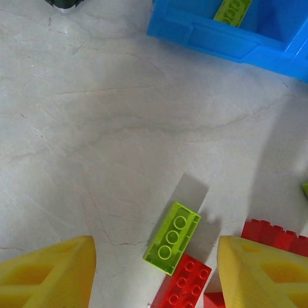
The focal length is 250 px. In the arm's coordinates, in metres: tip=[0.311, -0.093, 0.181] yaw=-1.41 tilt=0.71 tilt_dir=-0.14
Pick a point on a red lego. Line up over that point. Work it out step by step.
Red lego: pixel (183, 288)
Going straight down, the gripper lands at: (114, 225)
Error right in the picture: about 0.064 m
Error up in the picture: about -0.058 m
Picture right, in the arm's axes = (cos(yaw), sin(yaw)) = (cos(-1.41), sin(-1.41)) = (0.160, -0.987)
Picture up, in the arm's axes = (-sin(yaw), cos(yaw)) = (0.987, 0.160)
Move = error right * picture right + error up * picture up = 0.064 * (0.160, -0.987) + (-0.058) * (0.987, 0.160) = (-0.047, -0.072) m
Target = tip + move = (0.311, -0.093) + (-0.047, -0.072) = (0.264, -0.165) m
Distance to move = sqrt((-0.047)^2 + (-0.072)^2) = 0.086 m
Already lined up (within 0.02 m)? 0.086 >= 0.02, so no
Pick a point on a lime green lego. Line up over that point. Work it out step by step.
Lime green lego: pixel (172, 236)
Going straight down, the gripper lands at: (114, 225)
Error right in the picture: about 0.056 m
Error up in the picture: about -0.011 m
Picture right, in the arm's axes = (cos(yaw), sin(yaw)) = (cos(-1.41), sin(-1.41)) = (0.160, -0.987)
Picture up, in the arm's axes = (-sin(yaw), cos(yaw)) = (0.987, 0.160)
Move = error right * picture right + error up * picture up = 0.056 * (0.160, -0.987) + (-0.011) * (0.987, 0.160) = (-0.002, -0.057) m
Target = tip + move = (0.311, -0.093) + (-0.002, -0.057) = (0.309, -0.150) m
Distance to move = sqrt((-0.002)^2 + (-0.057)^2) = 0.057 m
Already lined up (within 0.02 m)? 0.057 >= 0.02, so no
